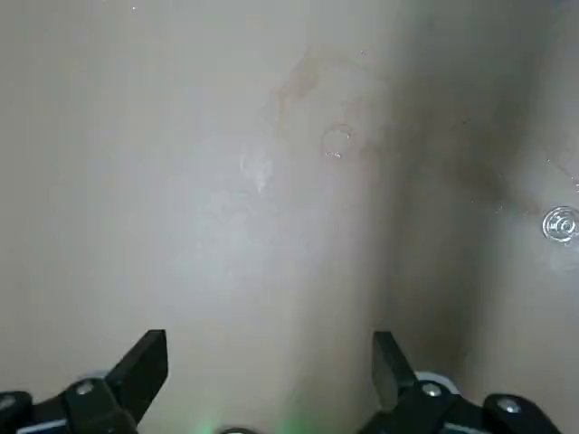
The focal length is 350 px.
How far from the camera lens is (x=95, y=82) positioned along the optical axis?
0.57 m

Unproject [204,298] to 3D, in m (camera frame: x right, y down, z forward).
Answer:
(-0.157, 0.140, 0.641)

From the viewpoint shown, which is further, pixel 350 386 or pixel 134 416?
pixel 350 386

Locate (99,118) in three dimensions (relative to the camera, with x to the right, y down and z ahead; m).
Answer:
(-0.319, -0.172, 0.581)

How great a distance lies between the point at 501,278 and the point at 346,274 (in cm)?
26.6

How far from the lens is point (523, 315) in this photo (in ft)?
2.00

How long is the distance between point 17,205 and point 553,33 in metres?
0.92

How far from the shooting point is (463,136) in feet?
1.81

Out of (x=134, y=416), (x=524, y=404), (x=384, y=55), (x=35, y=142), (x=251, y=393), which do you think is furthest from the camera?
(x=251, y=393)

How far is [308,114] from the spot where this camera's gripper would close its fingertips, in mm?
462

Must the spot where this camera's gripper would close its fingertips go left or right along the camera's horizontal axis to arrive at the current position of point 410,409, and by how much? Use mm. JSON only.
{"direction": "right", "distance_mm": 39}

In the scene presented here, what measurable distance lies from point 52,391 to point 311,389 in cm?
52.5

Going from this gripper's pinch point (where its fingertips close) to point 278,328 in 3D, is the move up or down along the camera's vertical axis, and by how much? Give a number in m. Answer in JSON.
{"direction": "down", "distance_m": 0.146}

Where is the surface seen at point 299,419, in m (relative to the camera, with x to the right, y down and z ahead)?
(0.017, 0.390, 0.685)

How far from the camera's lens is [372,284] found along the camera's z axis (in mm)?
615

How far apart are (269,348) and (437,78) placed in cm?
54.3

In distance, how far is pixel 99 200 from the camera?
0.61 metres

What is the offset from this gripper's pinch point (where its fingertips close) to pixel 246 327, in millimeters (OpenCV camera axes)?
(-74, 145, 493)

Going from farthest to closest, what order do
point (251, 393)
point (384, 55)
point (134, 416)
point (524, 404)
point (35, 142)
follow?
point (251, 393) → point (35, 142) → point (384, 55) → point (134, 416) → point (524, 404)

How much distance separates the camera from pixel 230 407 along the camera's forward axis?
689 mm

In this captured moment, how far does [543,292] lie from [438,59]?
1.415 feet

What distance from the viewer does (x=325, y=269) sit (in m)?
0.61

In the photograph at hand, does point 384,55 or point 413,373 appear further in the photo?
point 384,55

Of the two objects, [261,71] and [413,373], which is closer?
[413,373]

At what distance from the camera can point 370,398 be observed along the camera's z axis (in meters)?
0.67

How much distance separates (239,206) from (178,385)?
0.38 m

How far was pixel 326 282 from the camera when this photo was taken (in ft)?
2.03
